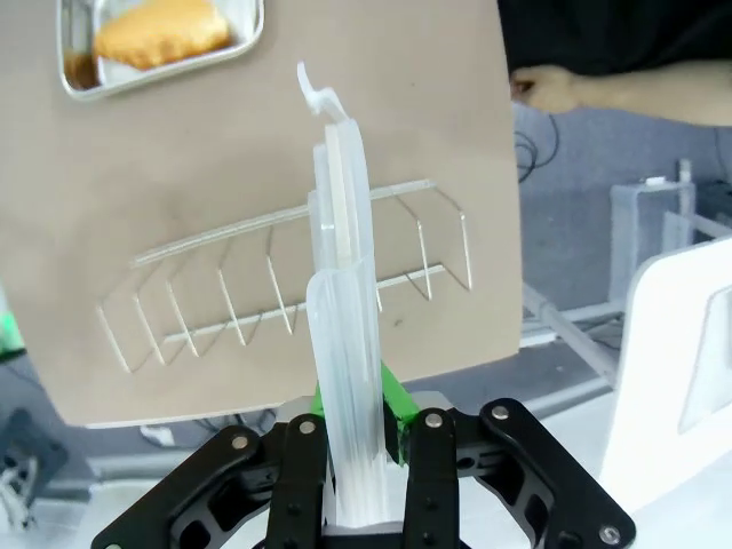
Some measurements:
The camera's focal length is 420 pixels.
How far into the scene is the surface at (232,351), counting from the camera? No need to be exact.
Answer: 40 cm.
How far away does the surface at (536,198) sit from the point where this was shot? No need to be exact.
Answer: 118 cm.
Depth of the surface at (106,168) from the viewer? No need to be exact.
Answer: 34 cm.
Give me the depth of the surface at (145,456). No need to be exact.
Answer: 133 cm.
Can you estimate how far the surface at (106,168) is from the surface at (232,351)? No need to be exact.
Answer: 23 cm.
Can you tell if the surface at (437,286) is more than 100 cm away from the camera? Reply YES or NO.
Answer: NO.
